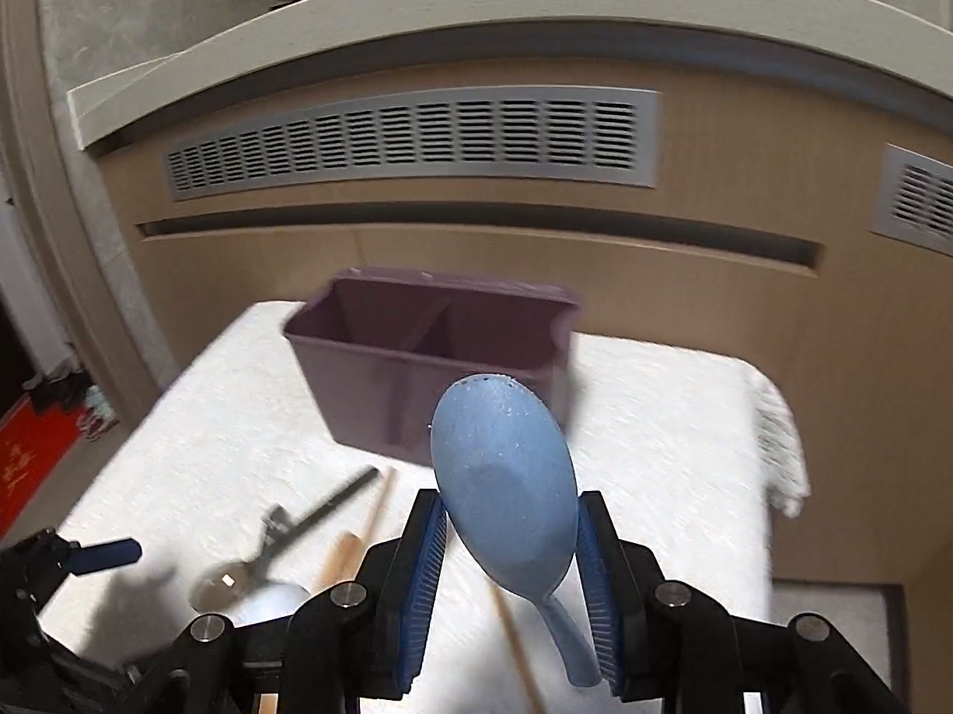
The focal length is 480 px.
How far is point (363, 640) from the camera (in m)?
0.067
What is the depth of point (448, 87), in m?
0.339
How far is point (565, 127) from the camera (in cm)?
33.7
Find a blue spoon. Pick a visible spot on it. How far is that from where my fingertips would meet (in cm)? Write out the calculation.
Where the fingertips would meet: at (511, 509), depth: about 12.9 cm
Blue spoon: at (504, 470), depth: about 10.4 cm
Ahead = object depth - fingertip depth = 10.4 - 12.9 = -2.5 cm
Right of the fingertips: about -0.2 cm
Down from the fingertips: about -1.6 cm
Straight-line distance = sqrt(ahead^2 + right^2 + down^2) = sqrt((-2.5)^2 + (-0.2)^2 + (-1.6)^2) = 3.0 cm
